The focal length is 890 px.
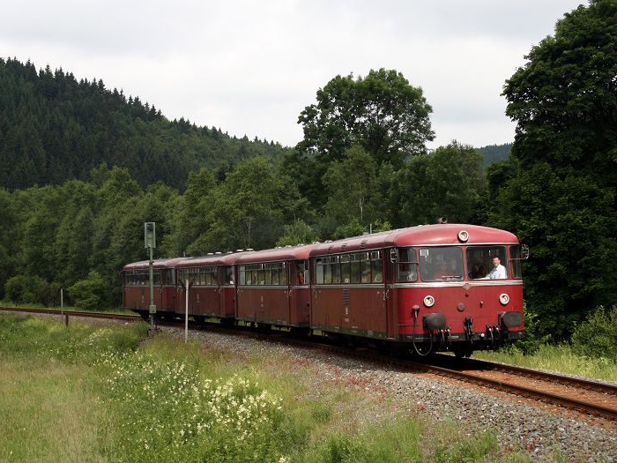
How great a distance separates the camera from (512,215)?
38997 mm

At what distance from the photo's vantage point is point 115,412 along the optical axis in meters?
18.2

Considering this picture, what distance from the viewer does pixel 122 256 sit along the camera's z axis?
7715 cm

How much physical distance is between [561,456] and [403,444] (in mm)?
2211

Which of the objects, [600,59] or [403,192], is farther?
[403,192]

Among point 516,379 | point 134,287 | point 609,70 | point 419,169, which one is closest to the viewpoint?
point 516,379

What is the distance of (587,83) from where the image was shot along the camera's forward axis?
126 ft

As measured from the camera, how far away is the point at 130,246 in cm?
7711

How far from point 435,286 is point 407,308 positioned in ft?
2.53

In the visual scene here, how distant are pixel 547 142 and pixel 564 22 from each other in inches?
240

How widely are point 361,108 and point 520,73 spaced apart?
111ft

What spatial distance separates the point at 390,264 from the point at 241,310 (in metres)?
16.0

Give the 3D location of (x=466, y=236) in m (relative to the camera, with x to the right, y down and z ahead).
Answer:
(3.48, 0.12, 19.53)

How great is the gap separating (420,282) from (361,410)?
5389 millimetres

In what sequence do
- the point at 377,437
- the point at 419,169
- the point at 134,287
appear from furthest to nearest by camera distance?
the point at 419,169 > the point at 134,287 > the point at 377,437

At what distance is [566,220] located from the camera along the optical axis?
121ft

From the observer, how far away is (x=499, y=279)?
19.6 meters

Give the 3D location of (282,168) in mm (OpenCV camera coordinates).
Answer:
(-2323, -5679, 79625)

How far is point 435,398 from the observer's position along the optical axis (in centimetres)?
1477

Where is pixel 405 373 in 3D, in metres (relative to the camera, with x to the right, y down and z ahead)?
(1.99, 2.92, 18.41)

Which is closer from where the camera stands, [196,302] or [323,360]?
[323,360]

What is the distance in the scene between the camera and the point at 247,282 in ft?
112
